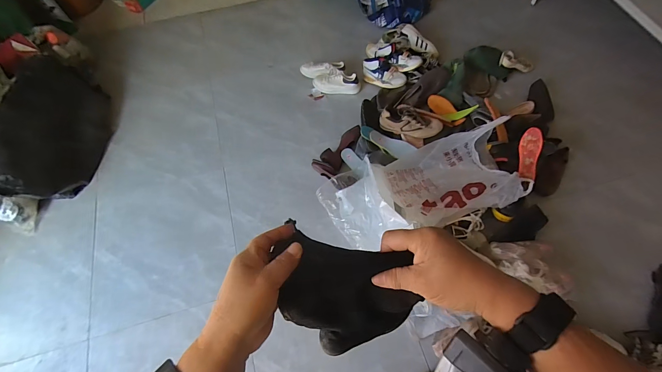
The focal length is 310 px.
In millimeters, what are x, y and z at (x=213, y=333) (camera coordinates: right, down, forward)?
(-98, 124, 262)

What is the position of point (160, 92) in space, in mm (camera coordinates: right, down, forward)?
(-884, -483, 1622)

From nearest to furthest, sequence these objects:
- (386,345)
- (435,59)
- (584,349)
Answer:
1. (584,349)
2. (386,345)
3. (435,59)

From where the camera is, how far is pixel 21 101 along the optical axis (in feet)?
3.829

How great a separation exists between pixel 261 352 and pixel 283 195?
60.7 cm

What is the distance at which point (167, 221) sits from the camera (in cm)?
131.4

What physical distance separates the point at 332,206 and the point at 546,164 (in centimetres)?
88.7

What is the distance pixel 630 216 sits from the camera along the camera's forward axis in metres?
1.333

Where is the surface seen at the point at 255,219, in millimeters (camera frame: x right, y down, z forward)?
(-322, 142, 1334)

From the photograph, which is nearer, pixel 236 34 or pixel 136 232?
pixel 136 232

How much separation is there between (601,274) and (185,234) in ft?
5.323

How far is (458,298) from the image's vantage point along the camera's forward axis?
0.898 ft

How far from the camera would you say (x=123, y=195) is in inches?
53.53

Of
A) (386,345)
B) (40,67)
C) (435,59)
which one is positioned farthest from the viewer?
(435,59)

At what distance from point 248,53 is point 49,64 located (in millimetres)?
852

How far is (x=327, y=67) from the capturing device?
156.0 cm

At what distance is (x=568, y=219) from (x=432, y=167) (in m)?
0.597

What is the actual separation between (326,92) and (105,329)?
1.366 meters

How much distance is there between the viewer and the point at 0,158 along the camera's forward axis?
1118 millimetres

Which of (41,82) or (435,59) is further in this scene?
(435,59)

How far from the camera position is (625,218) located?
1.343 metres

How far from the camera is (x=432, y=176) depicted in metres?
1.200

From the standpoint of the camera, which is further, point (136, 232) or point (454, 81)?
point (454, 81)
